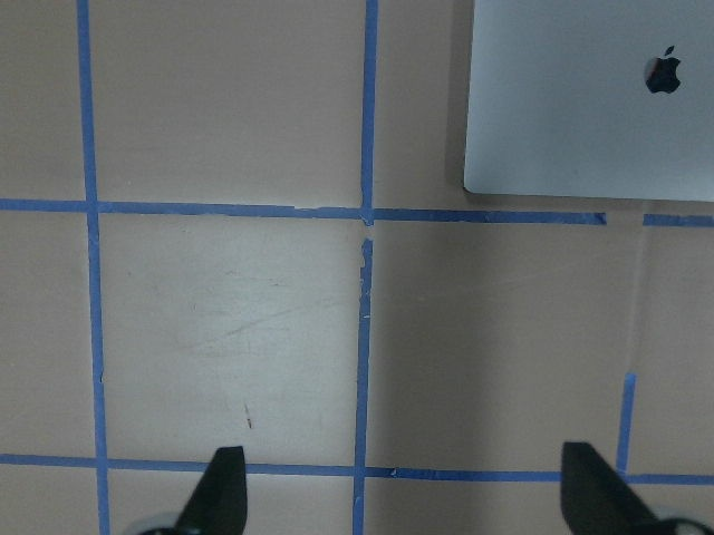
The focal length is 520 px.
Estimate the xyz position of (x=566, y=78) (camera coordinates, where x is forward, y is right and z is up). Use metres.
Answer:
(0.427, 0.169, 0.156)

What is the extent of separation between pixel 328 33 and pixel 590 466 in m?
0.392

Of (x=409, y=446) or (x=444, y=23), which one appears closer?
(x=444, y=23)

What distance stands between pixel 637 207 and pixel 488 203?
13.2 centimetres

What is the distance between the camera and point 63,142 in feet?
1.425

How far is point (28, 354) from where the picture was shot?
0.460 metres

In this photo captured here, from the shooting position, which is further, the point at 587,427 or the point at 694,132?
the point at 587,427

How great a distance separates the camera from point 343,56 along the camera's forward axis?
428 mm

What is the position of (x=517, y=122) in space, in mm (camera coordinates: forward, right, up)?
(432, 130, 121)

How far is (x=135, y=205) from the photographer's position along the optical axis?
17.45 inches

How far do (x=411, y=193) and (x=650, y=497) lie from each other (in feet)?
1.223

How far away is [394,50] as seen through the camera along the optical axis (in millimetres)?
428

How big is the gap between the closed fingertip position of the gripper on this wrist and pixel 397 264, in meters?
0.301

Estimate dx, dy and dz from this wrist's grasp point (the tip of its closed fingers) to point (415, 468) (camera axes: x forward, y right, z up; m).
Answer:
(0.323, 0.038, -0.131)

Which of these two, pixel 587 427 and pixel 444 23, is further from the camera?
pixel 587 427

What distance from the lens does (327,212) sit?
0.447m

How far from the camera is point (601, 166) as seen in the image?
43.9 cm

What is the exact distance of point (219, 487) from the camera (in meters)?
0.122

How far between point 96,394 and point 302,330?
0.645 ft

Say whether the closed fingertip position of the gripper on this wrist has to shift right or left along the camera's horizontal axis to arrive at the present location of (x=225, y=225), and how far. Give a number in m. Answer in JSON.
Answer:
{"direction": "left", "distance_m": 0.130}

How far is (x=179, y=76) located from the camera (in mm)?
428

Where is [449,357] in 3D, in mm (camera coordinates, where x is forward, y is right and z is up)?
(468, 79, -82)

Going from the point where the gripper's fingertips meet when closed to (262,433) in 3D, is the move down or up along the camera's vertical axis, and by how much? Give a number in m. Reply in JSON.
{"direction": "down", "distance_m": 0.095}

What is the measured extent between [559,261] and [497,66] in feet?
0.577

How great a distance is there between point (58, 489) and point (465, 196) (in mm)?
462
